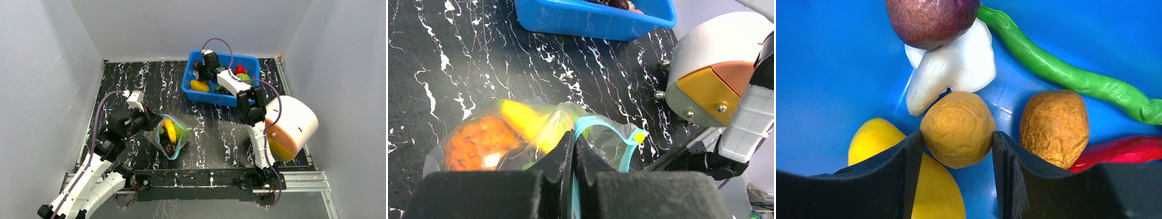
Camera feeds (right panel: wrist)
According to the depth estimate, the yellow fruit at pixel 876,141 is 14.7 centimeters from the camera.
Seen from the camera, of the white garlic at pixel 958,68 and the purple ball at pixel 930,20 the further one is the white garlic.
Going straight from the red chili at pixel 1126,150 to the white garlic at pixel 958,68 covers 15.2 centimeters.
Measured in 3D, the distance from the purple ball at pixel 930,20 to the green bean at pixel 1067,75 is 11.8 centimeters.
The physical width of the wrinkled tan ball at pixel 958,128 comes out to 5.2 centimeters.
